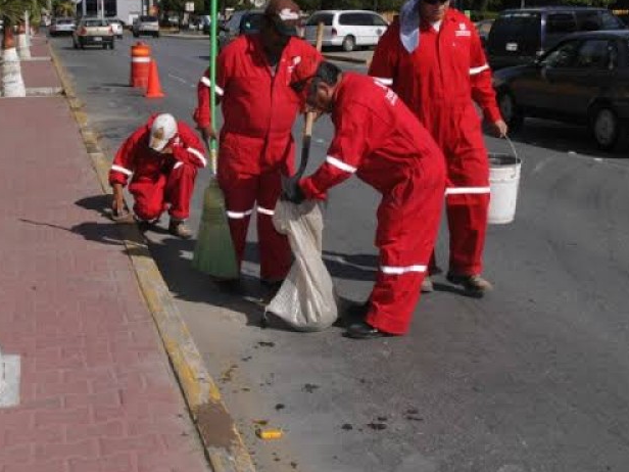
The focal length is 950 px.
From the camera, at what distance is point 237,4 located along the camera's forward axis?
2977 inches

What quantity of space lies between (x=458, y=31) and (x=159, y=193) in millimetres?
2974

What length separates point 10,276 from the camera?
6.15 meters

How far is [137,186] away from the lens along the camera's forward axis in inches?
298

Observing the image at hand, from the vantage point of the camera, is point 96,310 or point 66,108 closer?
point 96,310

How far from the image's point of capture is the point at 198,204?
906 centimetres

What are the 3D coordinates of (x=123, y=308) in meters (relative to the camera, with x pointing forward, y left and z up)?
(5.50, 1.12, -0.42)

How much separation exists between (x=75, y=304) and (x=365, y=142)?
6.57 ft

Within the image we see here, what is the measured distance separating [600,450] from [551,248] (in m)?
3.42

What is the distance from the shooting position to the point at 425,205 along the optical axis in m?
5.12

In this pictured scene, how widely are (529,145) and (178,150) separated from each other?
6.80m

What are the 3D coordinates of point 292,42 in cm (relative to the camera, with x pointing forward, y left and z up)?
(560, 13, 115)

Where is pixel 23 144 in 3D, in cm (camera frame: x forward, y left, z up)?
(1234, 382, 120)

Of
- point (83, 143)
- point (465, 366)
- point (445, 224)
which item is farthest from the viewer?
point (83, 143)

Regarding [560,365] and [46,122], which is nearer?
[560,365]

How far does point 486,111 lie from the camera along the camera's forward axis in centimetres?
617

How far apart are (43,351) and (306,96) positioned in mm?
1891

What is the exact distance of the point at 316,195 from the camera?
5.04m

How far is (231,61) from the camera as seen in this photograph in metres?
5.66

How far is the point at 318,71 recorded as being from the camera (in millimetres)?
4941

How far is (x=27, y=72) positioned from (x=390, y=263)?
24.4 m

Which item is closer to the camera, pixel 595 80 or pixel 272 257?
pixel 272 257

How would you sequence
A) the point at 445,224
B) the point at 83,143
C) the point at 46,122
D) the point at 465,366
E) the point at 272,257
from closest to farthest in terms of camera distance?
1. the point at 465,366
2. the point at 272,257
3. the point at 445,224
4. the point at 83,143
5. the point at 46,122
